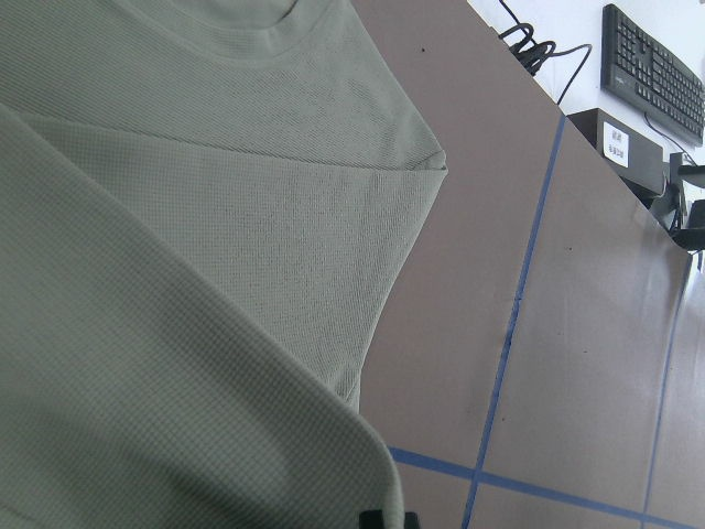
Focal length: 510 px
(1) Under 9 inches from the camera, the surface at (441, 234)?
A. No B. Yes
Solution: A
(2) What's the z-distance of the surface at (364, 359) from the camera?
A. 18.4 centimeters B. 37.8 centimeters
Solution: B
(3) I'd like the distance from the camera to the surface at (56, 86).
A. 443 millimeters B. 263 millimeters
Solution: B
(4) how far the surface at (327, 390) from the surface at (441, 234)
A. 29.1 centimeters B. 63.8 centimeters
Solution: A
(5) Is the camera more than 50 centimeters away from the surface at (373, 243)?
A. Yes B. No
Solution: B
